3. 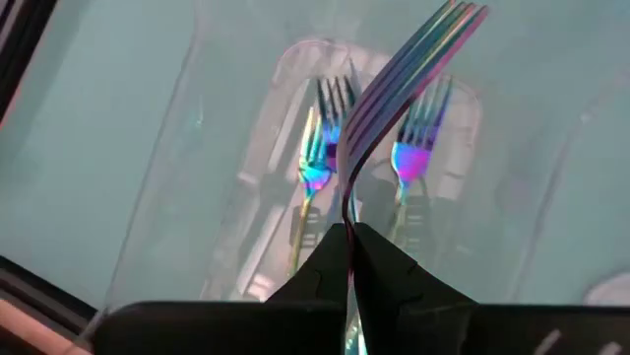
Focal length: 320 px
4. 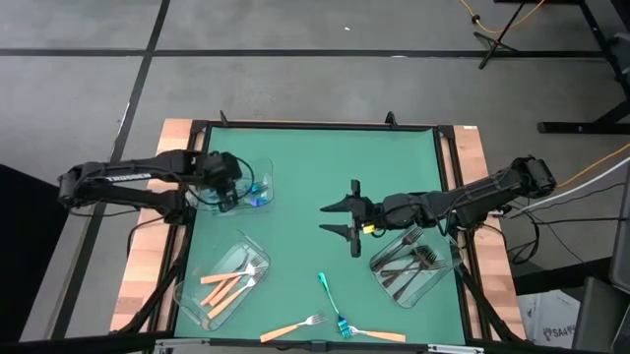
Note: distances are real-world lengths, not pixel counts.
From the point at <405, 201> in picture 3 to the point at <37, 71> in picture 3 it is 11.8 inches.
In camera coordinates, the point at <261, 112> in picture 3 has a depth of 8.9 inches.
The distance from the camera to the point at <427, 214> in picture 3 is 8.3 inches.
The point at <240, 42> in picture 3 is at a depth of 9.1 inches.
